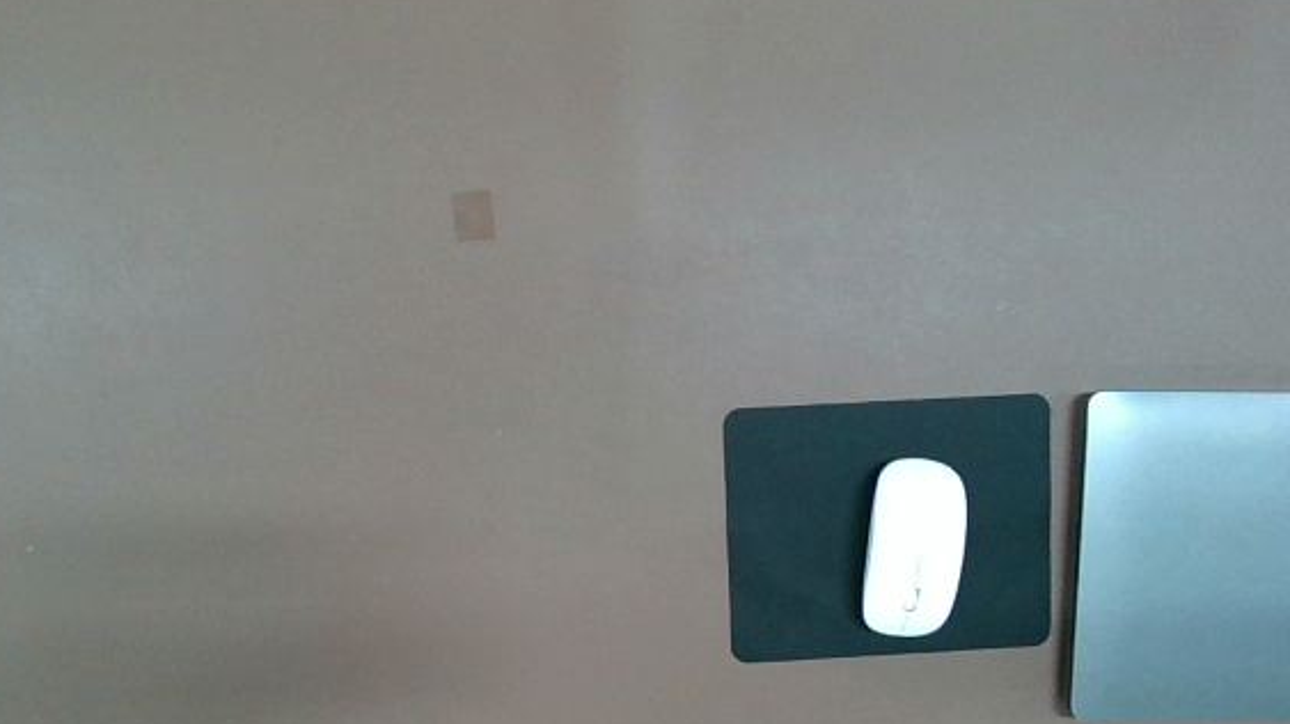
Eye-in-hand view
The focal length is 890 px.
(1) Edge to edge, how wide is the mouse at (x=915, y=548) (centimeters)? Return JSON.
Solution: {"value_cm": 6.1}
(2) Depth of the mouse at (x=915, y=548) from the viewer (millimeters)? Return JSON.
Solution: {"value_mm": 553}
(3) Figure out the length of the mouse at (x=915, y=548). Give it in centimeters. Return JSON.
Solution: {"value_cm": 11.1}
